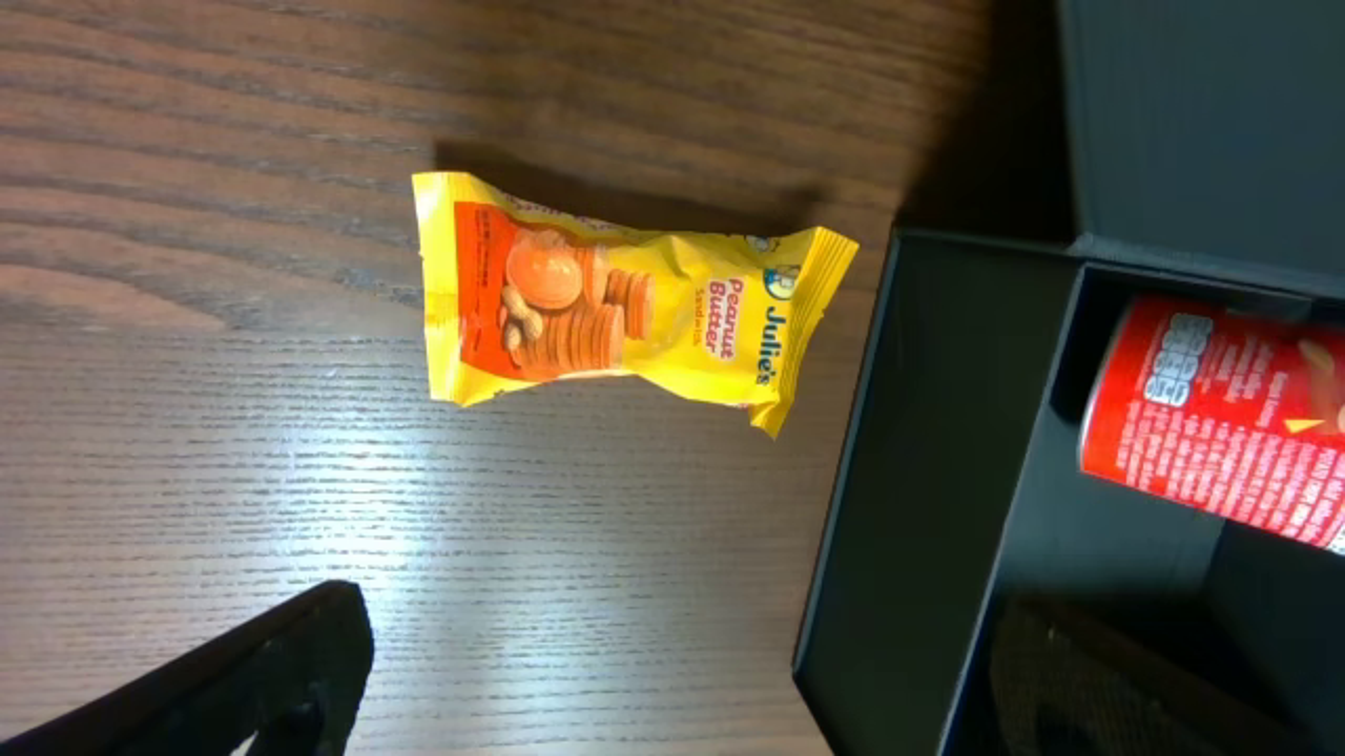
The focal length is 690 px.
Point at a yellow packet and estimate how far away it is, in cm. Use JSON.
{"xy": [568, 295], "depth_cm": 18.4}
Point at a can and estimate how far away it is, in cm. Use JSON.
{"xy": [1211, 431], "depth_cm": 20.5}
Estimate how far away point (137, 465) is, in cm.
19.9
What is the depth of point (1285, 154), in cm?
17.4
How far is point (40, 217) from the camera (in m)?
0.18
